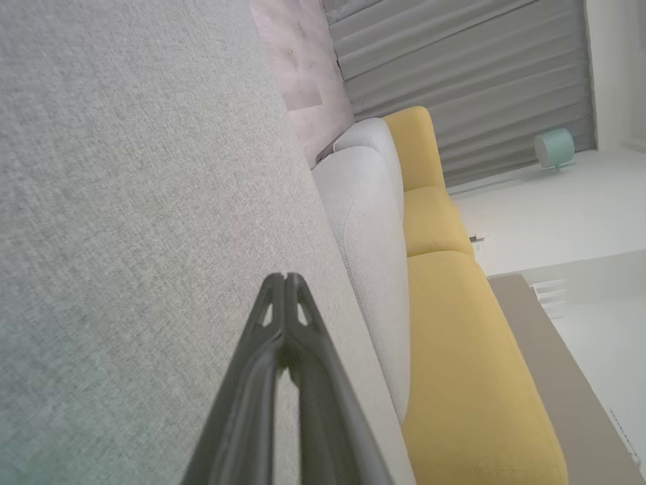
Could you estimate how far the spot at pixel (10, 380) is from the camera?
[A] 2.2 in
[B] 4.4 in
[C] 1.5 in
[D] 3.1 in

[D] 3.1 in

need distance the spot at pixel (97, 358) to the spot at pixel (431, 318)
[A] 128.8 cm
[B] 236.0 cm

[A] 128.8 cm

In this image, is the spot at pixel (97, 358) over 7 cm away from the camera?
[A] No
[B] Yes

[B] Yes

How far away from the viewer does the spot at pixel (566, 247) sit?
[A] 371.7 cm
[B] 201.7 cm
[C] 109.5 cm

[B] 201.7 cm

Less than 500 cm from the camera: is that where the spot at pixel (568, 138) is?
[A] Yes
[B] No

[A] Yes

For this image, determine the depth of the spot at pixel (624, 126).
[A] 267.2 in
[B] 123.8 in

[B] 123.8 in

